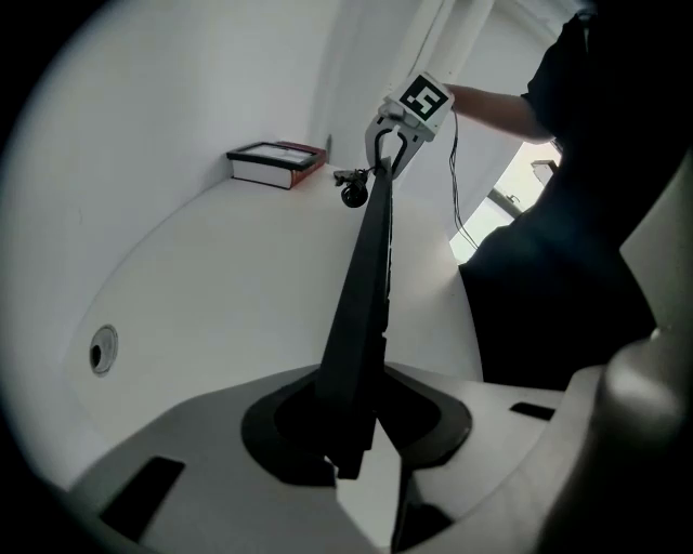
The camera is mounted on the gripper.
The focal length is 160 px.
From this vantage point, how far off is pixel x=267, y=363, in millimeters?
145 mm
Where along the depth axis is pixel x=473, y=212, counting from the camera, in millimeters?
949 mm
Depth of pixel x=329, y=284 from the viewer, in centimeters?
22.0 cm
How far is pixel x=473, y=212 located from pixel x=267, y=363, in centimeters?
138.6 cm
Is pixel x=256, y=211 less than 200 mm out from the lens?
No
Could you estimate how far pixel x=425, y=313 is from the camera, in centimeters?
23.3 cm
